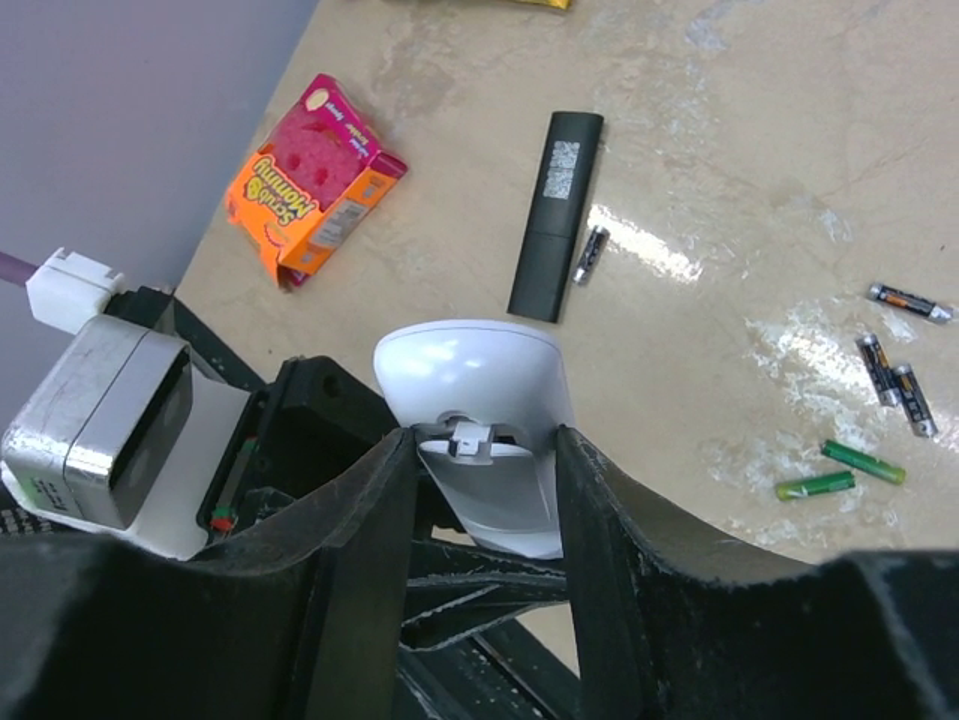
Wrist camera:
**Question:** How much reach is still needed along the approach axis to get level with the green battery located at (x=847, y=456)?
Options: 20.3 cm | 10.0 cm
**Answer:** 10.0 cm

